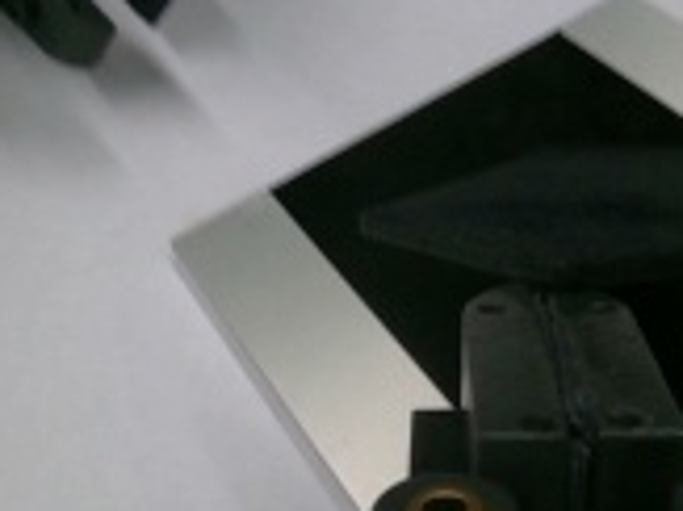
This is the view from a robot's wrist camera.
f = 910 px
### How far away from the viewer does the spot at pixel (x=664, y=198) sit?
Close to 22 centimeters.

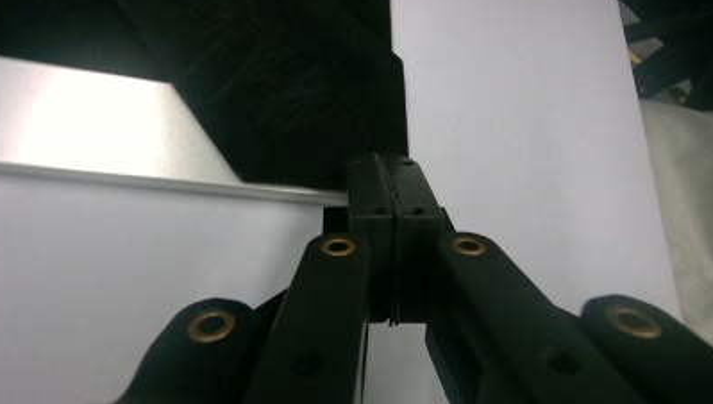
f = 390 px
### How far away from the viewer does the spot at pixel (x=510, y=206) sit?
Close to 13 centimeters.

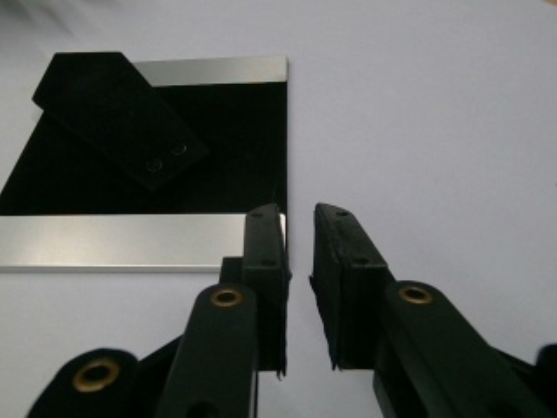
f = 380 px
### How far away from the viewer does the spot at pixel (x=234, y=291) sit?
Close to 7 centimeters.

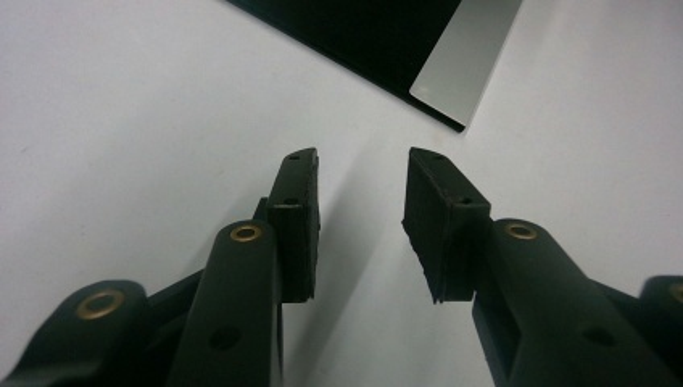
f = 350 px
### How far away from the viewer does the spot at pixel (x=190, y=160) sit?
Close to 13 centimeters.

